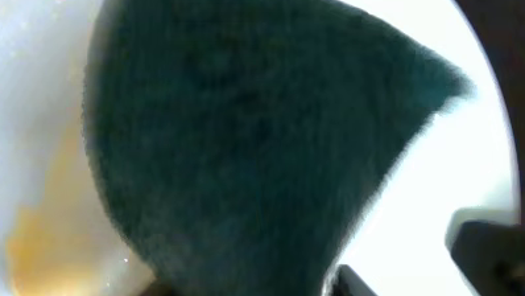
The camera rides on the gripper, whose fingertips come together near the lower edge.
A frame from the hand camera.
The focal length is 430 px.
> In gripper coordinates, how is the sponge offset from the fingertips? Answer in inches. No need to be exact.
right: 0; up: 1; forward: 0
